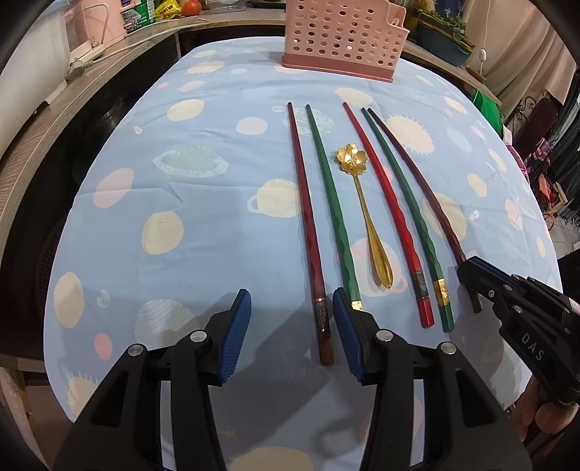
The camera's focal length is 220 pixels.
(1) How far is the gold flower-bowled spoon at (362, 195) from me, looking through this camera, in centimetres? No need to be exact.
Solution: 16cm from the camera.
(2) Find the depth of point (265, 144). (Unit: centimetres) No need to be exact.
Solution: I'd estimate 18cm.
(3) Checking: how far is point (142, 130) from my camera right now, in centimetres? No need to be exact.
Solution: It's roughly 19cm from the lens.
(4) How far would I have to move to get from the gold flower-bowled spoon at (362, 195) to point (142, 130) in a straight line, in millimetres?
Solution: I'd say 235mm.
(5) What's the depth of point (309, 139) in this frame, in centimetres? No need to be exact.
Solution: Roughly 19cm.
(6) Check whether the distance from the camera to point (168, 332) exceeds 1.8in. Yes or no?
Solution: Yes.
